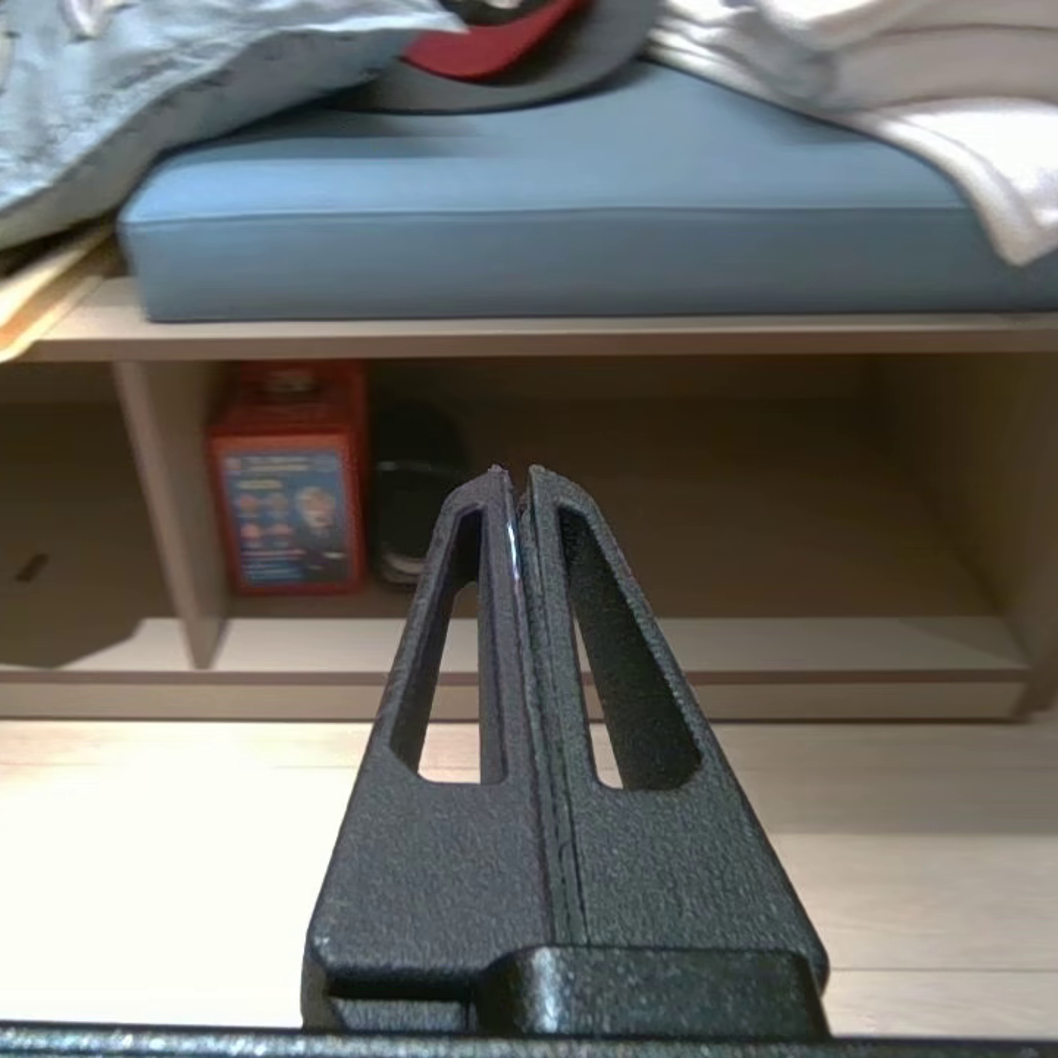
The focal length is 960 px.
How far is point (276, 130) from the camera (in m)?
0.75
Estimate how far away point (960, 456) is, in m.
1.02
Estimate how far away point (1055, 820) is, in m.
0.85
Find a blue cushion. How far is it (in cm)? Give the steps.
Pixel: (647, 200)
Endpoints: (135, 195), (953, 185)
Size in pixels = sqrt((953 - 135)^2 + (195 - 185)^2) = 818 px
Physical size ≈ 57.2 cm
Distance = focal length * physical size / size in pixels = 960 * 57.2 / 818 = 67.1 cm
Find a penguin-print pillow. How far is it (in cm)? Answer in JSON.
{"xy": [8, 141], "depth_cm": 71.1}
